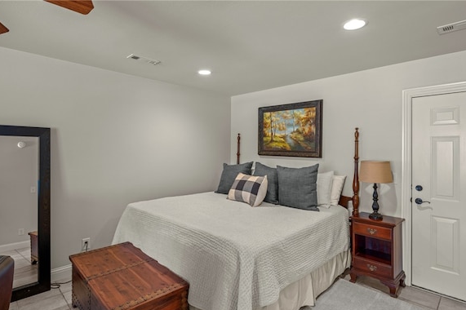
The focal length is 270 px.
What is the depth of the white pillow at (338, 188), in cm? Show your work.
Edges: (339, 175), (333, 205)
True span ≈ 37.7 cm
Apparent span = √((339 - 333)² + (205 - 175)²) = 31 px
Distance from the camera = focal length · true span / apparent span = 270 · 37.7 / 31 = 328.4 cm
